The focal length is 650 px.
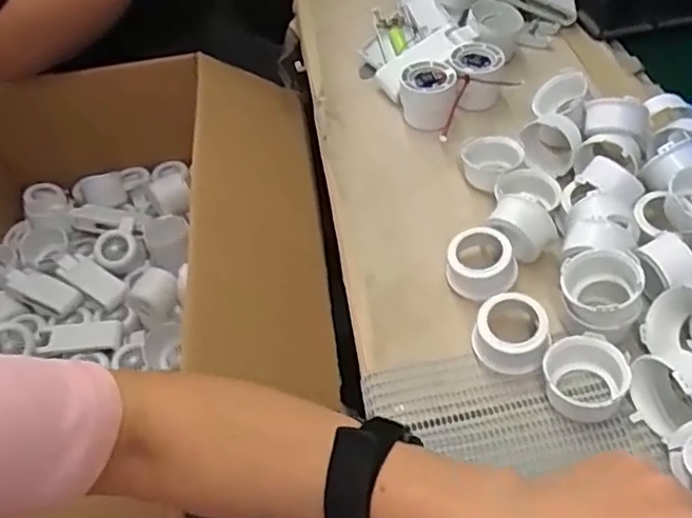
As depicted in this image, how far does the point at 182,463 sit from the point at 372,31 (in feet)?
1.729

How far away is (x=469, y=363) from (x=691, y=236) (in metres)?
0.185

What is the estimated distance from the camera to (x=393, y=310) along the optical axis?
50.3 centimetres

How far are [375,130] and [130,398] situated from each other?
391 millimetres

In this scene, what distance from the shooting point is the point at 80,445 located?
0.991ft

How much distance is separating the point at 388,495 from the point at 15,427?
0.525ft

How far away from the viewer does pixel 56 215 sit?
3.088ft

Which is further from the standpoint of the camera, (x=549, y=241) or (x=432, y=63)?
(x=432, y=63)

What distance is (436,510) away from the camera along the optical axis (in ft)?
0.989

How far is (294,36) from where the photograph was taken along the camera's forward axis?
2.857ft

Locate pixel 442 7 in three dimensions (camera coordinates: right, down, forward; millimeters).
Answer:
(112, -288, 722)

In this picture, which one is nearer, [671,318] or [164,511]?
[671,318]

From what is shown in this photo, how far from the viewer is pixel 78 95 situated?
37.10 inches

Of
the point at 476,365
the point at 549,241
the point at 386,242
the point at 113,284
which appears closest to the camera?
the point at 476,365

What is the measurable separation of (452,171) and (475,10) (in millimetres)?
207

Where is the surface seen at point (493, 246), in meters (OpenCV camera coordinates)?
(0.119, -0.010, 0.510)

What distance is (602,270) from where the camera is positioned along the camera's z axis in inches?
17.96

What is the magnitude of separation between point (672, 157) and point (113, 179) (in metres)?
0.803

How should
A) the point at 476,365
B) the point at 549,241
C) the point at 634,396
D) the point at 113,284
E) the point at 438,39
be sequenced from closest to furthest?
the point at 634,396, the point at 476,365, the point at 549,241, the point at 438,39, the point at 113,284

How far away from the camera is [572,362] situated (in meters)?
0.436

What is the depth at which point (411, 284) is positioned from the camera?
530mm

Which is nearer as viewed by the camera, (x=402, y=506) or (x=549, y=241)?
(x=402, y=506)

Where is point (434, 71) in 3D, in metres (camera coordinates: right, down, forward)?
(0.087, -0.183, 0.616)
